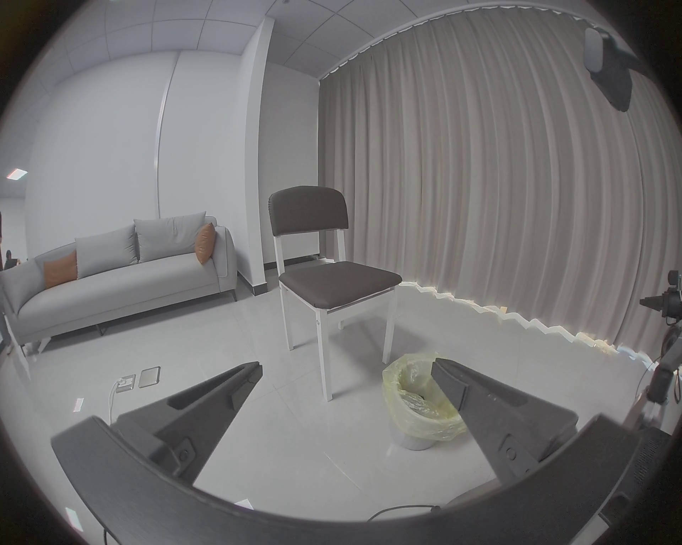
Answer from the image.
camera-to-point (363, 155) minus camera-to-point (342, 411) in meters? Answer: 1.29m
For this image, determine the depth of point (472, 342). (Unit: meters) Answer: 0.91m
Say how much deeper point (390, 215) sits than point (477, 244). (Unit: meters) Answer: 0.57m
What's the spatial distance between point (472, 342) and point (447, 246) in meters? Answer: 0.81m
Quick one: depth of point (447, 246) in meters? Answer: 1.40m
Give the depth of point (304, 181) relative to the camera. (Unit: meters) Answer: 2.39m
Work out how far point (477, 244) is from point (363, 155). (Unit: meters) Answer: 1.53m
